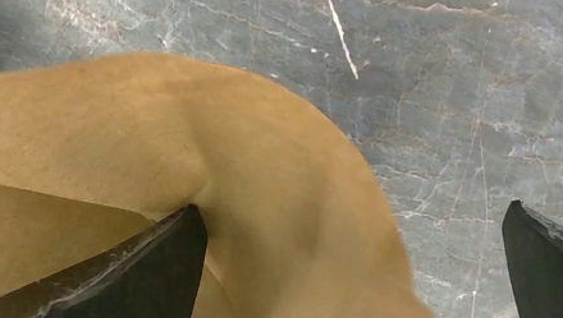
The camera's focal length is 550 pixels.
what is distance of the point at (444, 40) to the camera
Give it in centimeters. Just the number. 29.8
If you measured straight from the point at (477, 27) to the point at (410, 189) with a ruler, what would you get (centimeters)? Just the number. 10.0
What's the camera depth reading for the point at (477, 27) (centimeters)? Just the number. 29.6
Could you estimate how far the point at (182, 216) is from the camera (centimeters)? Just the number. 13.8
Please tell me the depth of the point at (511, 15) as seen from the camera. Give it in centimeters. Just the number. 29.5
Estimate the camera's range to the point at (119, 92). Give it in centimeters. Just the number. 14.1
